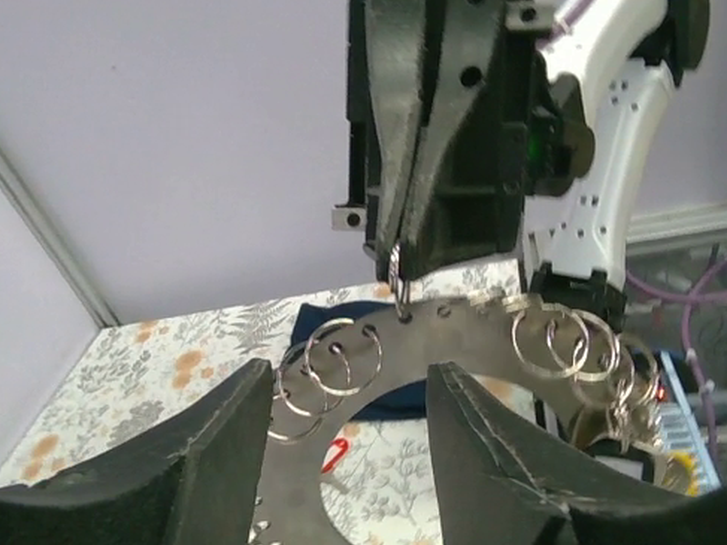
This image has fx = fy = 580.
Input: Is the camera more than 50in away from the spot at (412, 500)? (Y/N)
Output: N
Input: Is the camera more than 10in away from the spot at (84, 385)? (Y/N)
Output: Y
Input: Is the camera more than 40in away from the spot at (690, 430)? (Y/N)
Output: N
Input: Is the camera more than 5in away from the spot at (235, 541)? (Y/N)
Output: N
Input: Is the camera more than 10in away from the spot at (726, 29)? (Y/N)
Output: Y
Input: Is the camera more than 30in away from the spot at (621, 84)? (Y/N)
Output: N
